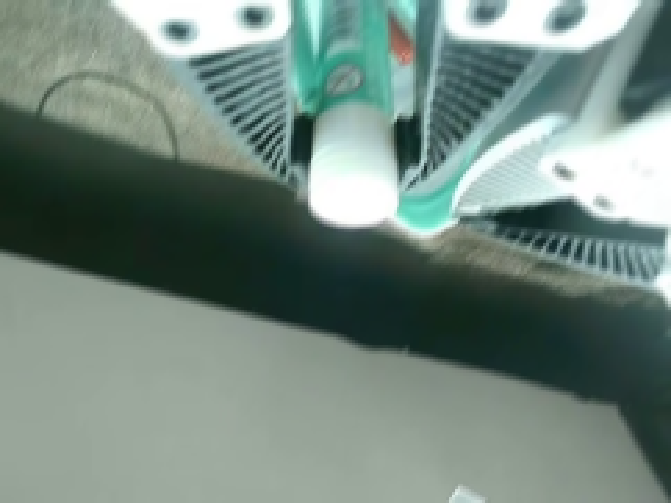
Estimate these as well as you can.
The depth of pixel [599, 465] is 54.7 cm.
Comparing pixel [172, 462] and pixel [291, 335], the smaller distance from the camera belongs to pixel [172, 462].
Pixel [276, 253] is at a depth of 44.4 cm.
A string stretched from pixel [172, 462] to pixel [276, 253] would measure 19.2 cm.
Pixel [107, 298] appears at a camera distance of 40.9 cm.
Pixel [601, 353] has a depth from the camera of 63.6 cm.
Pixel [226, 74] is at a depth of 8.9 cm.
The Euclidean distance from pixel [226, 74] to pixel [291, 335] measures 40.8 cm.
